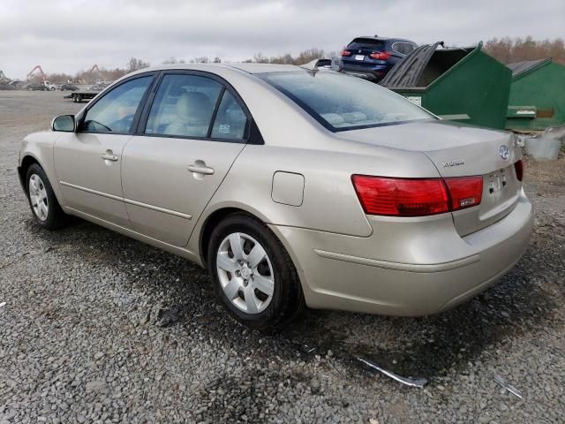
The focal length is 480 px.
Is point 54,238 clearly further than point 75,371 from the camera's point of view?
Yes

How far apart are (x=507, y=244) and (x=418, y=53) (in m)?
6.38

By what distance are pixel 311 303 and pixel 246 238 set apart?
51cm

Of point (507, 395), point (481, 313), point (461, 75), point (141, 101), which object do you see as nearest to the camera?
point (507, 395)

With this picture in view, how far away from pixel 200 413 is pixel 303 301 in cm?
79

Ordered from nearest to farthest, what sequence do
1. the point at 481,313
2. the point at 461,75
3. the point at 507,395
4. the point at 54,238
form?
the point at 507,395 → the point at 481,313 → the point at 54,238 → the point at 461,75

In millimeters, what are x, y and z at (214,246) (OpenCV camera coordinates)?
(-405, 209, 2857)

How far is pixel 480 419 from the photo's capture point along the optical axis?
2.09 meters

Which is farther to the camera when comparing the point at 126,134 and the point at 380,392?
the point at 126,134

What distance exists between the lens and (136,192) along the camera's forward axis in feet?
10.8

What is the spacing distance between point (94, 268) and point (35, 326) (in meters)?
0.89

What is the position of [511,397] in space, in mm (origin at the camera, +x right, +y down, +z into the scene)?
(1063, 862, 2213)

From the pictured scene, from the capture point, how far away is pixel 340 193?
7.26 feet

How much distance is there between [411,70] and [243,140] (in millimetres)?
5670

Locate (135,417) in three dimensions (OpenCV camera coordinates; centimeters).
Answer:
(-66, 92, 214)

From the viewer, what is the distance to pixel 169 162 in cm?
301

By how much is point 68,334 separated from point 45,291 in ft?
2.35

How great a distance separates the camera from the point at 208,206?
2.77 meters

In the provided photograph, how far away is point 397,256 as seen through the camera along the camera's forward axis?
6.99 feet

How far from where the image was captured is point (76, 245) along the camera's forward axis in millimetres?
4254

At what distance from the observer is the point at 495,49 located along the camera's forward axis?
34.1m

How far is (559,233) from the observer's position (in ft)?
14.0
